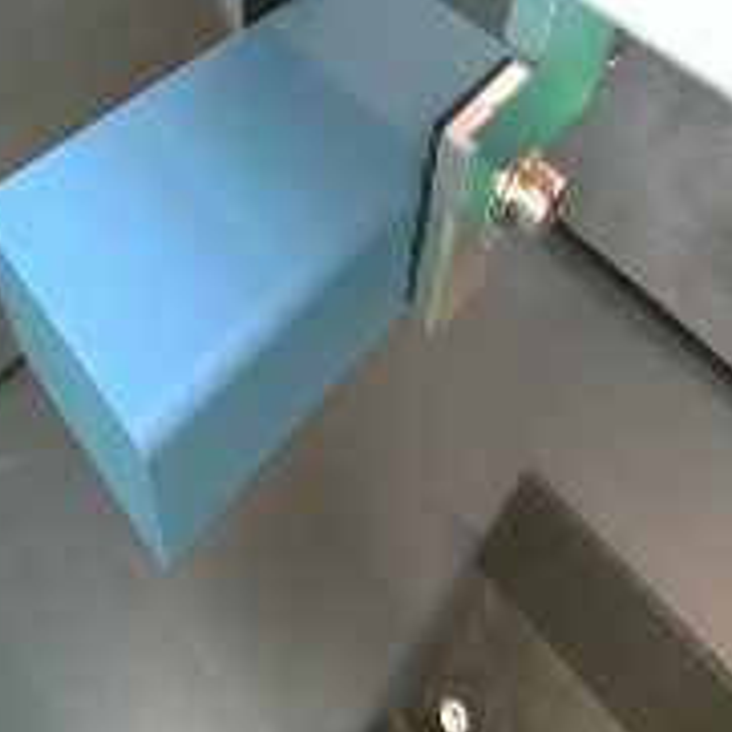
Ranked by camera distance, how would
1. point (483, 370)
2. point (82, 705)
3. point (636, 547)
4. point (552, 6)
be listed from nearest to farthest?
point (552, 6) → point (82, 705) → point (636, 547) → point (483, 370)

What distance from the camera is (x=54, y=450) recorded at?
0.290 meters

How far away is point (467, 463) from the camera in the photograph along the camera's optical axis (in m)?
0.309

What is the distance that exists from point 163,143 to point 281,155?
2.3 cm

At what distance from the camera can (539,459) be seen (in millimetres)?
313

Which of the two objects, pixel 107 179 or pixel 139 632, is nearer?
pixel 107 179

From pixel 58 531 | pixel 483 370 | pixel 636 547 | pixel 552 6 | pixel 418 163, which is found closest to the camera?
pixel 552 6

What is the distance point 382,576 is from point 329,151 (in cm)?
19.0

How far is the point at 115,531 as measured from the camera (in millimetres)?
279

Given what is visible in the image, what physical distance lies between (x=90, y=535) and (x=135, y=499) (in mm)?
193

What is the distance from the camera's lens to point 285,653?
269 millimetres

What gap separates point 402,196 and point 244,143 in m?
0.032

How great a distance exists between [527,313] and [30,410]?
0.256m

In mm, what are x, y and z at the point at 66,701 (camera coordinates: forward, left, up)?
(253, 122, -103)

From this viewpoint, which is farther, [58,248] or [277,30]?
[277,30]

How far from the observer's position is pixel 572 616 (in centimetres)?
26.8

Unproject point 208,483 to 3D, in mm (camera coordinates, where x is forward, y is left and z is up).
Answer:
(110, 28, -15)

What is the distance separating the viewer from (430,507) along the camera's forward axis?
0.299 metres

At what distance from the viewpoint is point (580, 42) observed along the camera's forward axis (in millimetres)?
101

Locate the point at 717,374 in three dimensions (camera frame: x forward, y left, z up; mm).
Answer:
(341, -180, -3)

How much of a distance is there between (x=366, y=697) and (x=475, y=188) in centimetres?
19.4

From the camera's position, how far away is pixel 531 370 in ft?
1.086

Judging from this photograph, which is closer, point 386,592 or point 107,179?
point 107,179
